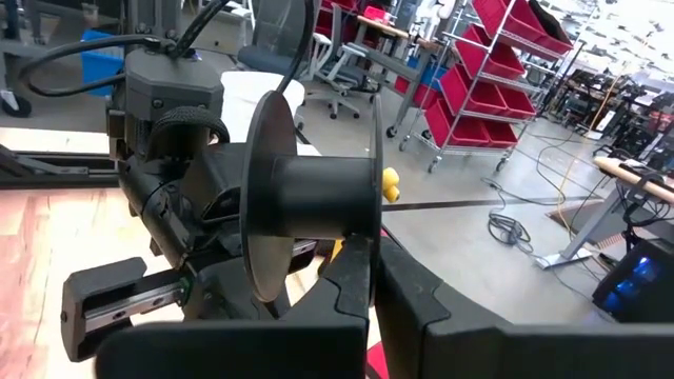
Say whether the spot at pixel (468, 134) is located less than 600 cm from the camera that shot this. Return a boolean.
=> True
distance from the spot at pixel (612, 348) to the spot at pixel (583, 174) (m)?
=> 5.490 m.
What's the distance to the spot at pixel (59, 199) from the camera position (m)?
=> 0.465 m.
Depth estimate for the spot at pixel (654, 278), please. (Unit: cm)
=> 182.8 cm.
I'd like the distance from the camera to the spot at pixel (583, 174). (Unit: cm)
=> 447.2 cm.
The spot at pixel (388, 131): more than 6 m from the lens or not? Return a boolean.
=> False
